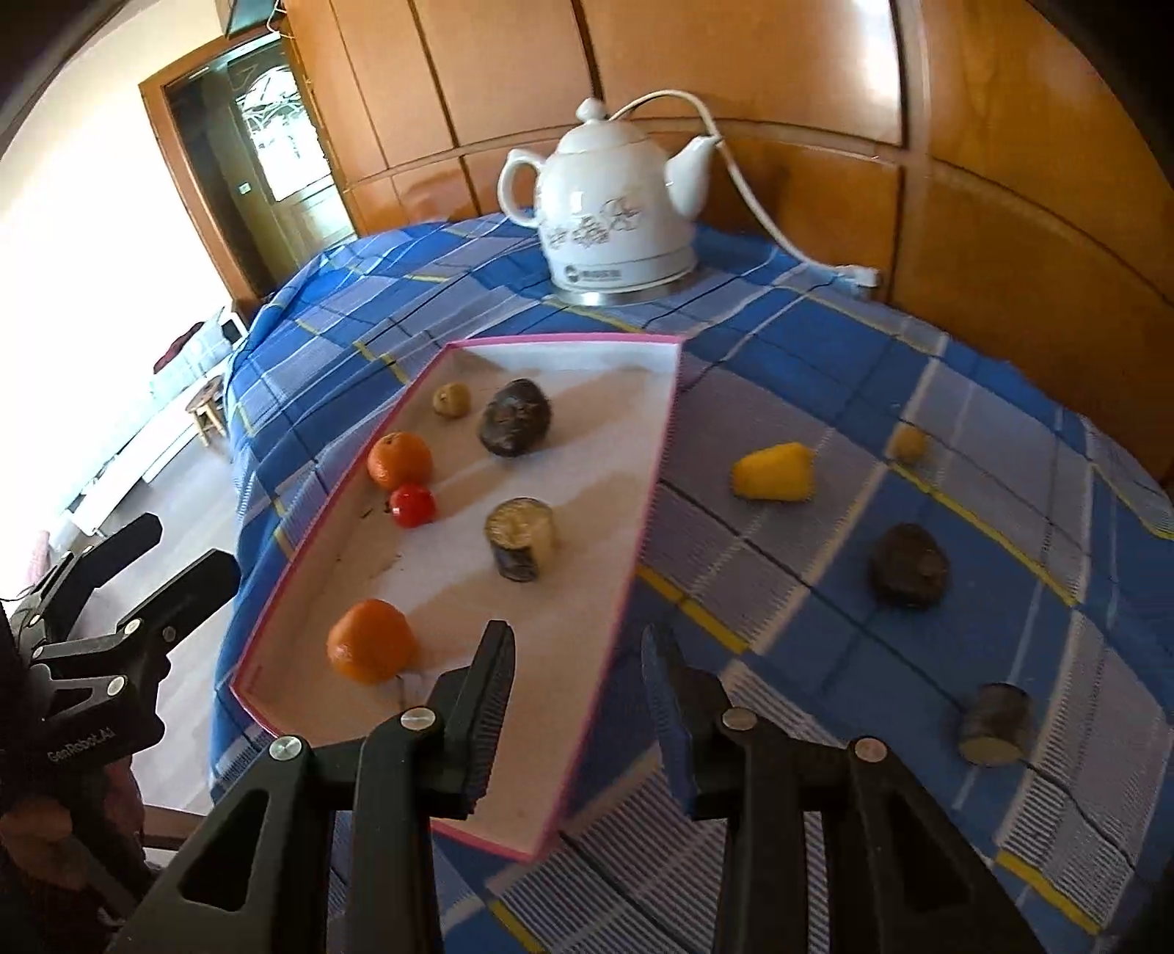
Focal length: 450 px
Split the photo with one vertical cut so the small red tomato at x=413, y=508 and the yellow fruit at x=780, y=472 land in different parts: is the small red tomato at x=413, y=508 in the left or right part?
left
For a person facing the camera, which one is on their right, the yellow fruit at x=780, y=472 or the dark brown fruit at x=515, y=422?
the dark brown fruit
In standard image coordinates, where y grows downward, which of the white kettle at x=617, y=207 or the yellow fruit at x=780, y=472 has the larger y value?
the yellow fruit
